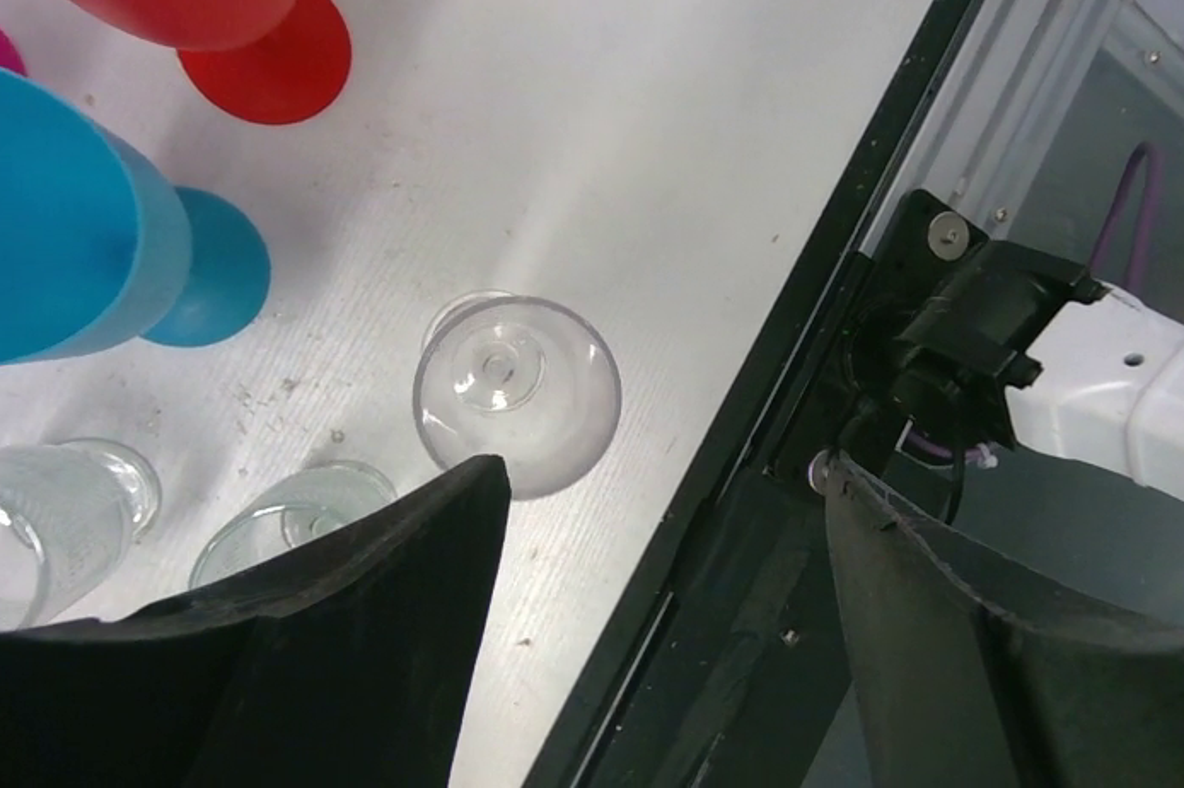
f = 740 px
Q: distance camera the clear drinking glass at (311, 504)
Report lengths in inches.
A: 10.8 in
